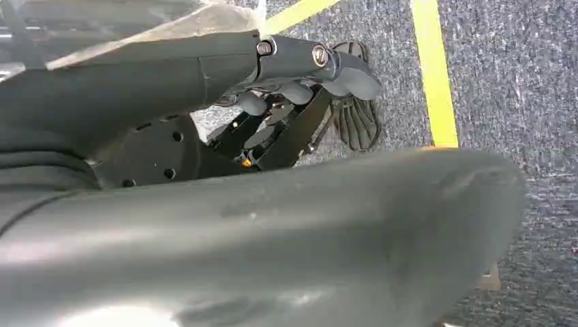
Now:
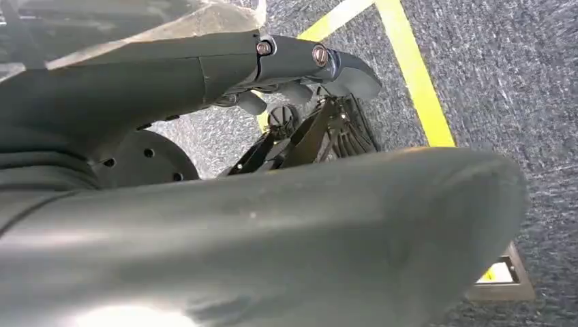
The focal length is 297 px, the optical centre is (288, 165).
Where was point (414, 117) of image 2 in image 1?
[421, 101]
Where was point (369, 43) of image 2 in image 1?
[389, 14]
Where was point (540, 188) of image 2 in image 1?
[530, 190]
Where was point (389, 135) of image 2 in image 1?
[393, 115]
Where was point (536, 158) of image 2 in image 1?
[533, 161]
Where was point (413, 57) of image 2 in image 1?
[433, 37]
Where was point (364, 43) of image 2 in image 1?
[385, 13]
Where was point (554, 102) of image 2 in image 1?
[566, 108]
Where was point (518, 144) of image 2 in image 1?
[519, 144]
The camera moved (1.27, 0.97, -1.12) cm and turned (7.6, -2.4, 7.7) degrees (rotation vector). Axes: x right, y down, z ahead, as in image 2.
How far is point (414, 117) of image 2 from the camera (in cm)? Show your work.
Match in image 1: (421, 101)
Lens distortion: small
With the camera's turn undone = (421, 101) rotated by (-7.6, 2.4, -7.7) degrees = (426, 123)
Shift in x = 426 - 414 = 12 px
Pixels from centre = 426 - 288 = 138 px
Depth = (focal length × move right - pixels from centre × move ahead) / shift = (297 × 1.27 - 138 × (-1.12)) / 12 = (377.19 - (-154.56)) / 12 = 531.75 / 12 = 44.3 cm
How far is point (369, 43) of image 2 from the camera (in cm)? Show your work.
Match in image 1: (389, 14)
Lens distortion: small
With the camera's turn undone = (389, 14) rotated by (-7.6, 2.4, -7.7) degrees = (379, 47)
Shift in x = 379 - 369 = 10 px
Pixels from centre = 379 - 288 = 91 px
Depth = (focal length × move right - pixels from centre × move ahead) / shift = (297 × 1.27 - 91 × (-1.12)) / 10 = (377.19 - (-101.92)) / 10 = 479.11 / 10 = 47.9 cm
